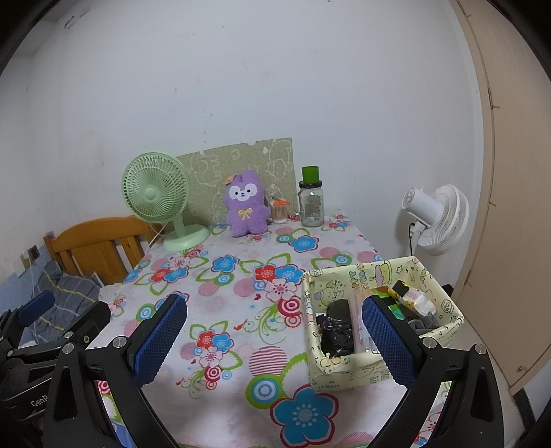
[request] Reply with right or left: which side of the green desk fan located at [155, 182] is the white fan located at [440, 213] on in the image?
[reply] Right.
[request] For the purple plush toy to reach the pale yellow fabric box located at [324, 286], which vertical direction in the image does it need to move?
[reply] Down.
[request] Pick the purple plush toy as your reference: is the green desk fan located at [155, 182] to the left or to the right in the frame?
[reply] Left.
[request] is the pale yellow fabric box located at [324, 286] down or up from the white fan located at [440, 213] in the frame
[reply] Down.
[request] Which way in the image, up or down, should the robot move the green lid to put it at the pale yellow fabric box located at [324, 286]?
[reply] Down.
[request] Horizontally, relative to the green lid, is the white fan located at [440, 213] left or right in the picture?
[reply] Right.
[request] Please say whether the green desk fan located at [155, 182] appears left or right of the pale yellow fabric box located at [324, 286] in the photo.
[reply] Left.
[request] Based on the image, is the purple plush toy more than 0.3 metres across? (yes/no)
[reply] No.
